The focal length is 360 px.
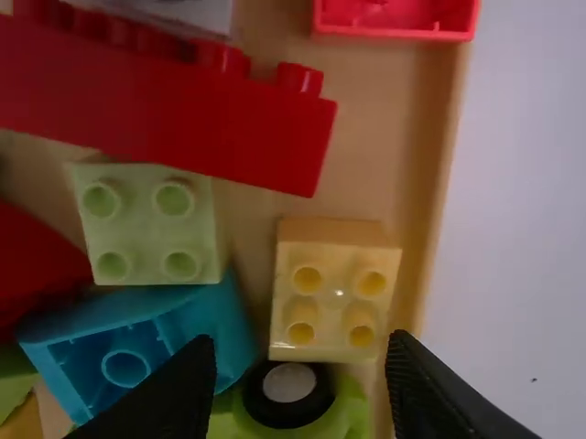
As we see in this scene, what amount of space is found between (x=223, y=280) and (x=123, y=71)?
0.06 meters

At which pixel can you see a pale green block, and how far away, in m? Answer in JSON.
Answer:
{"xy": [146, 221], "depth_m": 0.085}

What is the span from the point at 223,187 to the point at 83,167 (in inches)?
1.30

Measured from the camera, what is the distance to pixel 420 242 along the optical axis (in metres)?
0.11

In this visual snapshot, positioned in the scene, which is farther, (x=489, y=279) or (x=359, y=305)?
(x=489, y=279)

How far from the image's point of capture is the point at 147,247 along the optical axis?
0.09 meters

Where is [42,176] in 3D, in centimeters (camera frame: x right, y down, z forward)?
(-7.3, -1.3, 9.9)

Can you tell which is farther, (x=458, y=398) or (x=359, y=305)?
(x=359, y=305)

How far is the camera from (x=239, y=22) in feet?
0.28

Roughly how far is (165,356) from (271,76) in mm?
82

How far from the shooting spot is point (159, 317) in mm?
92

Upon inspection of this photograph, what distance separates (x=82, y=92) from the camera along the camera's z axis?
0.06 metres

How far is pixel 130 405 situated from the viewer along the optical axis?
0.06 m

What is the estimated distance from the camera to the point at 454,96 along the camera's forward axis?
9.5 cm

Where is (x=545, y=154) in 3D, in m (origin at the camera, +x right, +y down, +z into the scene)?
(0.072, -0.020, 0.105)

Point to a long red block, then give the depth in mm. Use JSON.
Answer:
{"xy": [183, 101], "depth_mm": 65}

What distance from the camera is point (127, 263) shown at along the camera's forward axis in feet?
0.28

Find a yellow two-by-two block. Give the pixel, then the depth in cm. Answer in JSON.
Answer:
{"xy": [335, 291], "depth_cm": 9.5}

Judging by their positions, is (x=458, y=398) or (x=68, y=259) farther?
(x=68, y=259)

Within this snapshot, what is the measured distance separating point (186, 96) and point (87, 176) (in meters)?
0.04
